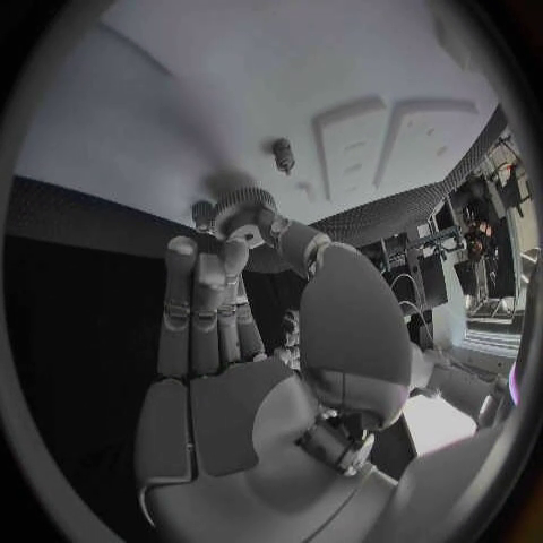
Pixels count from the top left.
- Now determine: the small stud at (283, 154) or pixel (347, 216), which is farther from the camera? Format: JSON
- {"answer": "pixel (347, 216)"}
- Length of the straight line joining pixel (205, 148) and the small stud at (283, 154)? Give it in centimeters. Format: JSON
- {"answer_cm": 5.4}
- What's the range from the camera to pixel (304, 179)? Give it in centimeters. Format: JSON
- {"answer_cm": 14.1}
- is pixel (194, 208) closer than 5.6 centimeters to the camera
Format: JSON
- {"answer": false}
